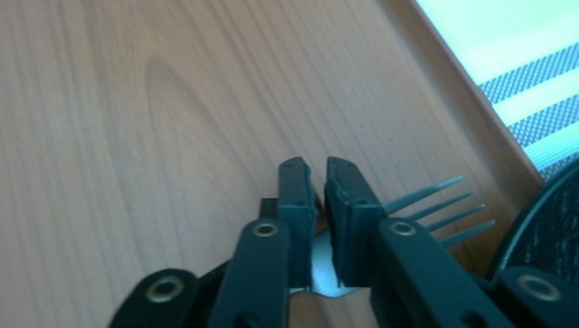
point (135, 235) depth (centimeters):
11.2
measured distance point (385, 152) to point (486, 248) (centimeters):
5.3
point (385, 152) distance to camera (centimeters):
12.5
